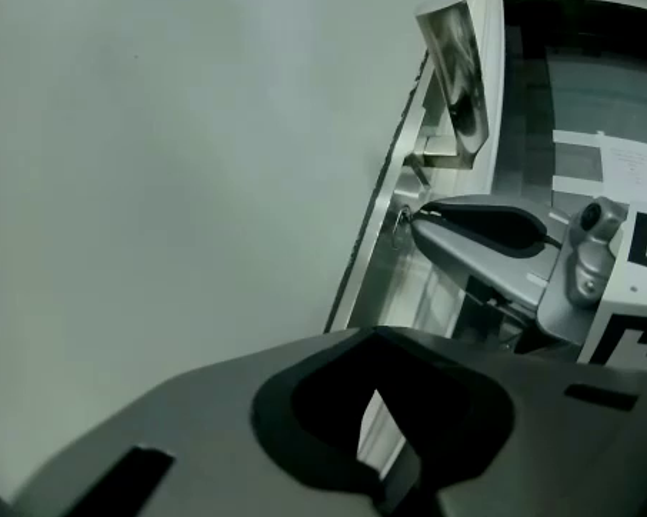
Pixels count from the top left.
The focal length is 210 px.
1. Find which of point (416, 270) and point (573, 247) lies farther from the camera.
Point (416, 270).
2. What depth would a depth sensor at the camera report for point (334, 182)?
Around 4.9 inches.
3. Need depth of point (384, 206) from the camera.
Around 6.1 inches.
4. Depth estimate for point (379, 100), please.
Around 5.0 inches.
